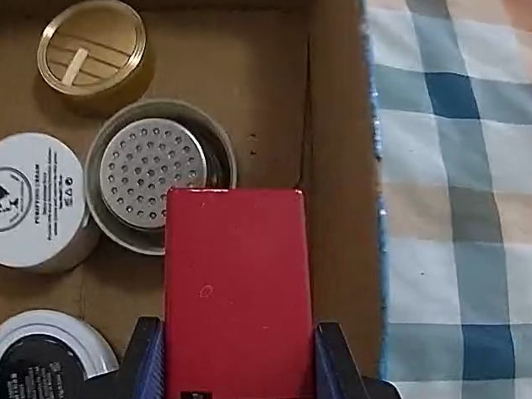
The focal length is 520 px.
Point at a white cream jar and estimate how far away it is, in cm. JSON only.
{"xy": [27, 199], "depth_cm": 24.4}
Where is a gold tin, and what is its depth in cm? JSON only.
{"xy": [94, 49], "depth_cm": 27.6}
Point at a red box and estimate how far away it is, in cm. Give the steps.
Location: (238, 304)
Endpoints: (164, 335), (314, 331)
Size in the image = sqrt((314 - 164)^2 + (335 - 331)^2) = 150 px
Physical size: about 3.2 cm
Distance from the camera = focal length * physical size / size in the image = 520 * 3.2 / 150 = 11.1 cm
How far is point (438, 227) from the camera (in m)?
0.270
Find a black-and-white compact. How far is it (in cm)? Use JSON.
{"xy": [40, 376], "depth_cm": 22.6}
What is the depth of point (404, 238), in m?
0.270
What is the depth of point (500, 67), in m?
0.297
